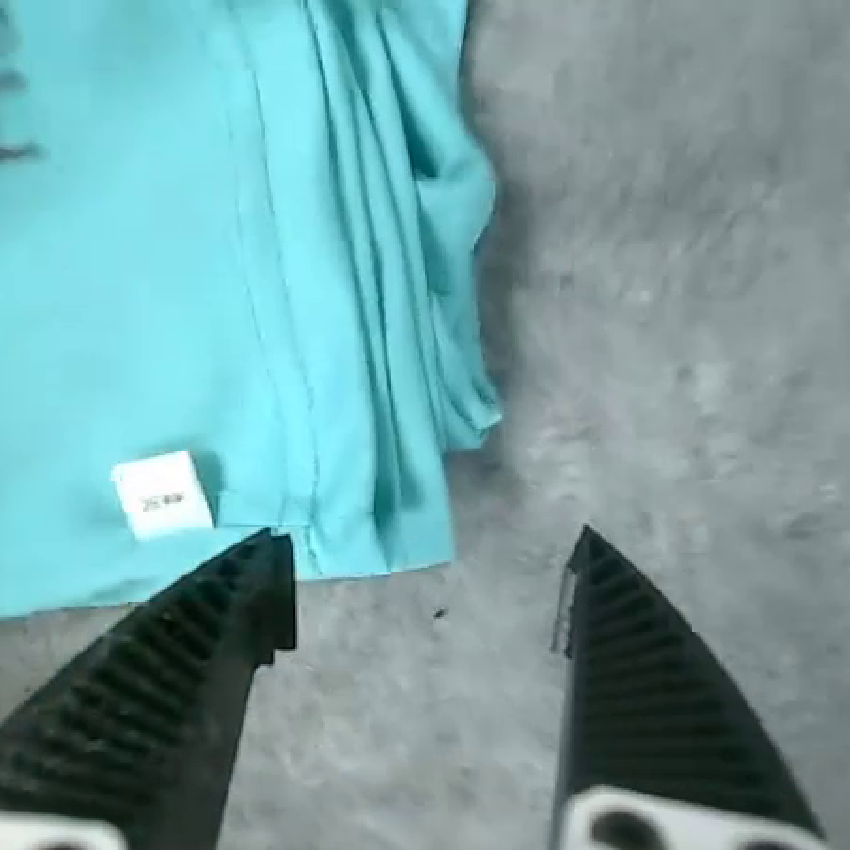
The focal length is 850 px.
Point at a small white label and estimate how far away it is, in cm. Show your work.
Location: (162, 499)
Edge pixels: (123, 505), (202, 488)
Span in pixels = sqrt((202 - 123)^2 + (505 - 488)^2) = 81 px
Real span: about 1.8 cm
Distance = focal length * real span / span in pixels = 850 * 1.8 / 81 = 18.9 cm
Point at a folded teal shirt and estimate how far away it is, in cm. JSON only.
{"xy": [44, 281], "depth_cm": 16.9}
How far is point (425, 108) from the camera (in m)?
0.16
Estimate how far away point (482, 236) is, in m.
0.18
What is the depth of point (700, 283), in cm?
17.4
